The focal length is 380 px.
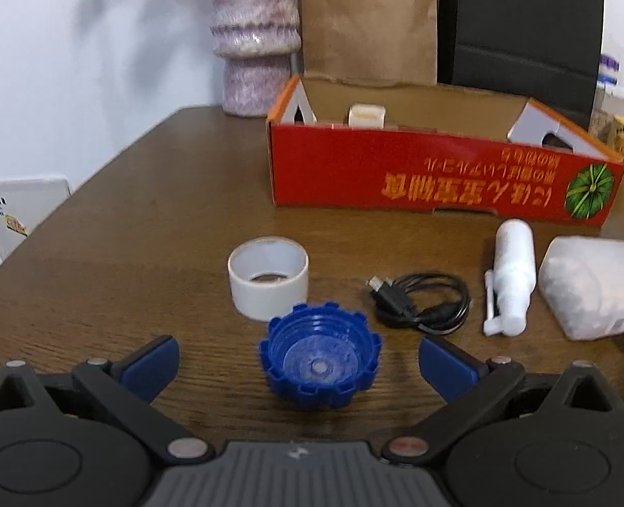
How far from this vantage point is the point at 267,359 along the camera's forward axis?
0.157 meters

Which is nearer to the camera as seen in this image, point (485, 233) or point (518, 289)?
point (518, 289)

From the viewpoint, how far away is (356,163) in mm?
275

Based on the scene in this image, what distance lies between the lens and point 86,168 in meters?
0.718

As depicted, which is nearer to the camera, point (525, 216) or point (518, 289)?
point (518, 289)

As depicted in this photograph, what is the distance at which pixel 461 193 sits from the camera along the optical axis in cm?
28.5

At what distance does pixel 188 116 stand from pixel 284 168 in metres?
0.337

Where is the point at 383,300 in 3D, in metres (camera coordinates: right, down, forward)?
(0.037, 0.024, 0.193)

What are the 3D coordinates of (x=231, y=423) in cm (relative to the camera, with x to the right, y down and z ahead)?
(-3.5, 7.5, 15.2)

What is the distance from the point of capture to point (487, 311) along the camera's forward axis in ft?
0.661

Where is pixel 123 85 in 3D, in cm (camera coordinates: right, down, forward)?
(-36.1, -32.2, 60.6)

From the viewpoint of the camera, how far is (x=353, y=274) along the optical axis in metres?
0.237

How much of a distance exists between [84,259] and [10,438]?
0.230m

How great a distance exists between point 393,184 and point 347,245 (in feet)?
0.216

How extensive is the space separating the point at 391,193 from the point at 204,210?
151 mm

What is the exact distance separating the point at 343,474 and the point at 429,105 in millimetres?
484

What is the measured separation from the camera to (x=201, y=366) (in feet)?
0.577

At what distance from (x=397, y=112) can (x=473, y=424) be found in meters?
0.459

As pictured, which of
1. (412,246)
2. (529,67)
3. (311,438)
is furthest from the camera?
(529,67)

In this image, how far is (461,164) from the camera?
26.9cm

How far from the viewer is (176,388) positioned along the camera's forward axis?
0.165 m

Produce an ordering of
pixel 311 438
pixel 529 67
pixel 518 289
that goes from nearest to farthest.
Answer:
pixel 311 438
pixel 518 289
pixel 529 67

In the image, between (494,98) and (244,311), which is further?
(494,98)
